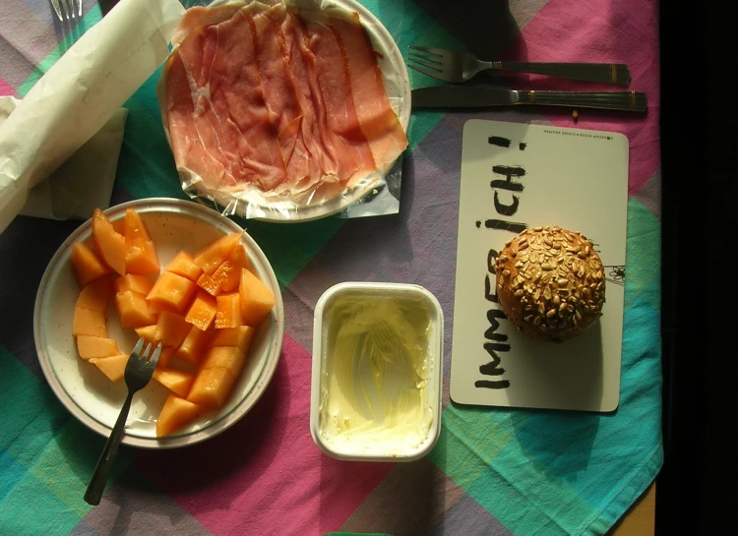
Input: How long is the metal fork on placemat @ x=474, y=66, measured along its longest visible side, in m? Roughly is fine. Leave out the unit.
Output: 0.18
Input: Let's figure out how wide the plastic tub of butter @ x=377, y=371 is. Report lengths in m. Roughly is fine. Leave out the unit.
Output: 0.10
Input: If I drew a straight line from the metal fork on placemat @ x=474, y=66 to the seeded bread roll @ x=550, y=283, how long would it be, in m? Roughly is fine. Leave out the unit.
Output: 0.20
